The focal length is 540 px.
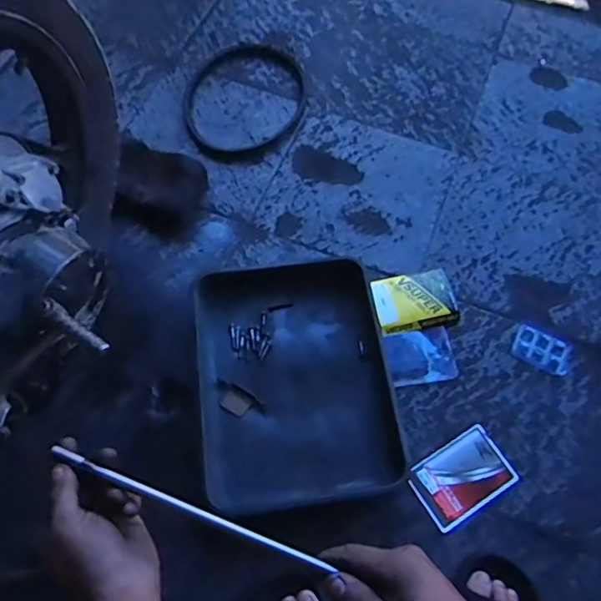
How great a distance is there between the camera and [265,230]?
2.963ft

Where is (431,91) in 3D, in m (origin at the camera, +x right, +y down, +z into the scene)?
(0.257, -0.408, 1.052)

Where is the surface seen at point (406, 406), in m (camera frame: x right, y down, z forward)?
(0.154, 0.154, 0.781)

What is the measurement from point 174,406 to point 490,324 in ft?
1.62

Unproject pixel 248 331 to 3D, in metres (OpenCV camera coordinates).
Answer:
(-0.079, 0.047, 0.813)

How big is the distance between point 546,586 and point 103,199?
2.579 feet

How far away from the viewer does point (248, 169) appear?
3.131ft

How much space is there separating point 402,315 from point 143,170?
0.48 metres

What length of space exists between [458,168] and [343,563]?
2.445 feet

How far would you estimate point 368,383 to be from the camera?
769 mm

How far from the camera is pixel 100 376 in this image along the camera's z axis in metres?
0.77

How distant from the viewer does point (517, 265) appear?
2.906 ft

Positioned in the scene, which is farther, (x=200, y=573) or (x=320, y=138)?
(x=320, y=138)

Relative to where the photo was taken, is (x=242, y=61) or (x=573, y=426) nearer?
(x=573, y=426)

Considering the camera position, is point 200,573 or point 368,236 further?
point 368,236

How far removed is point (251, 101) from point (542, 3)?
0.72 metres

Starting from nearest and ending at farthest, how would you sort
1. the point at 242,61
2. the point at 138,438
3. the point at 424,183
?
the point at 138,438
the point at 424,183
the point at 242,61

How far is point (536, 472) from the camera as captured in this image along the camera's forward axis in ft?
2.45

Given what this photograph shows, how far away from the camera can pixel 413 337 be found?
0.81 m

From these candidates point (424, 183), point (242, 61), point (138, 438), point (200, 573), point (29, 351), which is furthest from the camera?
point (242, 61)

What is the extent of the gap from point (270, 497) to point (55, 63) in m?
0.59

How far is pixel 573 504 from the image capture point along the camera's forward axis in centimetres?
72.9

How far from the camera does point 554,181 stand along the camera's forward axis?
95.3cm
